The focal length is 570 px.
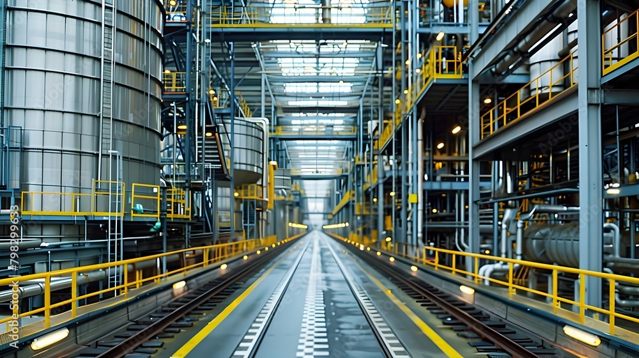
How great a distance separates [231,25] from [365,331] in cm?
2455

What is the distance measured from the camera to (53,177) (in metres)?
16.6

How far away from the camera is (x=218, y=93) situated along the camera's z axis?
36.9m

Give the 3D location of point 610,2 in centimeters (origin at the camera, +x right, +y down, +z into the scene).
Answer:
(571, -345, 1116)

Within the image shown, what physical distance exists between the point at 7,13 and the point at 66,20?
154 cm

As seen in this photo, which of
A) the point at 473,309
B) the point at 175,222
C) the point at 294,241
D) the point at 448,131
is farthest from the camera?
the point at 294,241

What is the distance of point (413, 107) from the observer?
81.9ft

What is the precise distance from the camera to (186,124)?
26.0 meters

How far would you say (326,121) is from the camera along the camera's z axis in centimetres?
6425

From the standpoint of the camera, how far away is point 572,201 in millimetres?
19969

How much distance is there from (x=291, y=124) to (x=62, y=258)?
50547mm

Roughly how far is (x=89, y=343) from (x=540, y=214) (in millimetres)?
17838

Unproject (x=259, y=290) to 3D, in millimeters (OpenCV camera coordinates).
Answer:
(-1681, 3138, 16000)

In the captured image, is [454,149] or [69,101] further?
[454,149]

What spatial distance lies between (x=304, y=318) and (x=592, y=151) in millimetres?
6286

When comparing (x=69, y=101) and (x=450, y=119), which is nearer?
(x=69, y=101)

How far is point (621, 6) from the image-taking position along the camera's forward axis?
11.3 meters

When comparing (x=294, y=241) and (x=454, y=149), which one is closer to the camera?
(x=454, y=149)

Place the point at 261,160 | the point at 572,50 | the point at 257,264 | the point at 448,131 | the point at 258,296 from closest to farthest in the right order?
1. the point at 258,296
2. the point at 572,50
3. the point at 257,264
4. the point at 448,131
5. the point at 261,160

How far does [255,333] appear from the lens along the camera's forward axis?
31.1 feet

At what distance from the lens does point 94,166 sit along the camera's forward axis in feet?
57.5

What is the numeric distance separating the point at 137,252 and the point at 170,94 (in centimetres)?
852

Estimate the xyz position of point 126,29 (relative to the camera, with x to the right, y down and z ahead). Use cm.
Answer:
(-635, -490, 1867)
